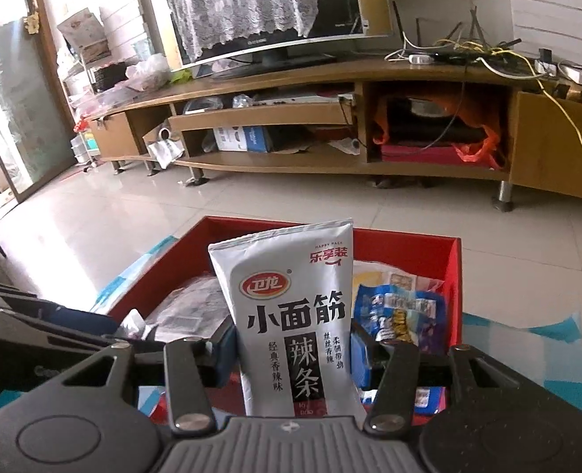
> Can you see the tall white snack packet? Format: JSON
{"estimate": true}
